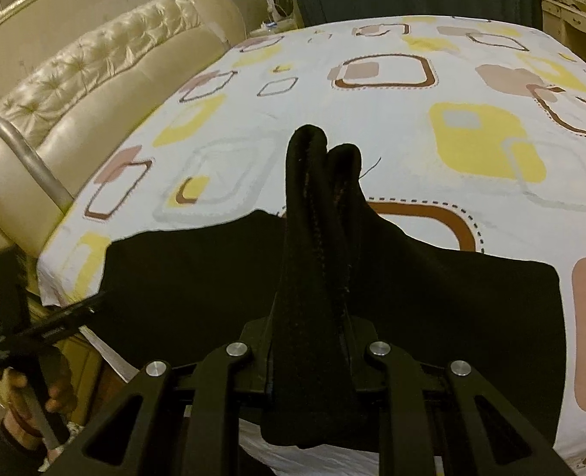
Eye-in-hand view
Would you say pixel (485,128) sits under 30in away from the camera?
Yes.
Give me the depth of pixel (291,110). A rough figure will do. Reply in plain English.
Somewhere near 20in.
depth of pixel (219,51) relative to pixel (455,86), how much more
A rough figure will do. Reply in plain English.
Pixel (219,51) sits 31in further back.
